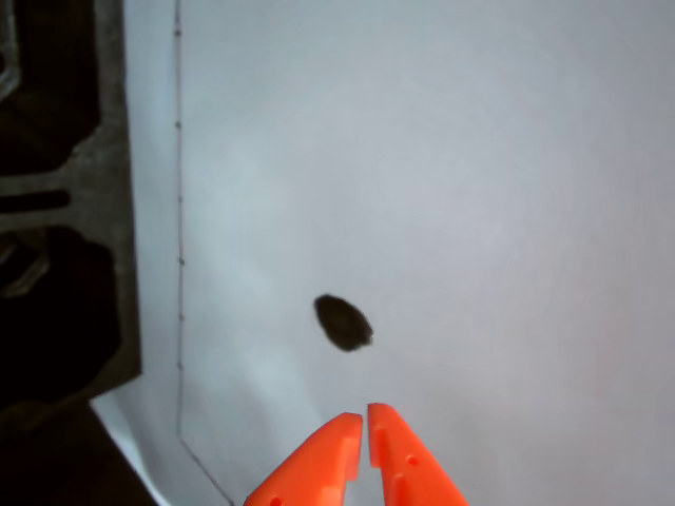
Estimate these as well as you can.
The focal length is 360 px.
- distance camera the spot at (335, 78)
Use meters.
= 0.124
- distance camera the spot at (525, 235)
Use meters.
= 0.097
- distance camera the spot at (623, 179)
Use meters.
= 0.081
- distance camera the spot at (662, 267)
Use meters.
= 0.080
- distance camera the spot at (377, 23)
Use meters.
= 0.111
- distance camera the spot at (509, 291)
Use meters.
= 0.103
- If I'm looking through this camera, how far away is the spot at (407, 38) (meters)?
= 0.106
